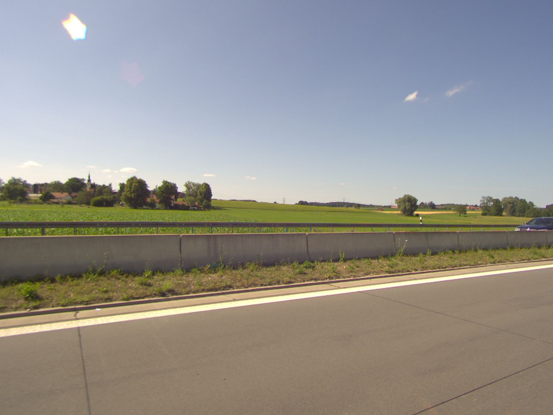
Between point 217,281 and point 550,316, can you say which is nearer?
point 550,316

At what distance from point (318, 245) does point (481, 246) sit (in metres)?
7.82

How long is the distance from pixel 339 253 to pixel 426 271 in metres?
2.35

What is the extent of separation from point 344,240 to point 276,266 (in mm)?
2960

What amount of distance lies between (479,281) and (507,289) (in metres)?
0.83

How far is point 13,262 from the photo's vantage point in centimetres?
605

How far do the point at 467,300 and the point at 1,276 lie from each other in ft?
26.5

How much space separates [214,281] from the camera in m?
6.83

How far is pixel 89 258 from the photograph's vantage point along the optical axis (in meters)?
6.68

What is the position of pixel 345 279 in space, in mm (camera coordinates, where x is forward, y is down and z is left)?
(8133, 1600, -1566)

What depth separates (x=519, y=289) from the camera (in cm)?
740

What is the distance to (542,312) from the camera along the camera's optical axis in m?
5.70

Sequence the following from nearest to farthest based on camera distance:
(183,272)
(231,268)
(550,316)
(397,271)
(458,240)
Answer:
1. (550,316)
2. (183,272)
3. (231,268)
4. (397,271)
5. (458,240)

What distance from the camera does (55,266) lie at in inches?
250

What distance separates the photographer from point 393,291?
22.6 ft

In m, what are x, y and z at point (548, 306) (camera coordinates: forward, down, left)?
(6.08, 1.60, -4.57)

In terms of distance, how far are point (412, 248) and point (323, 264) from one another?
4.49m

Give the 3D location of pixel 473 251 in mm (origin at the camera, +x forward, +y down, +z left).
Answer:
(12743, 1505, -6992)

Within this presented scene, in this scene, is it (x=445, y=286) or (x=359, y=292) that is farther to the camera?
(x=445, y=286)

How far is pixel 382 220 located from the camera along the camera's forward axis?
28045 mm

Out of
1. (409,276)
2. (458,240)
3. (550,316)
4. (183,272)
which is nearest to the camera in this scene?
(550,316)

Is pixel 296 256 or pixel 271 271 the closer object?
pixel 271 271

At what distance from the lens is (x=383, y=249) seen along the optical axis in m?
11.1
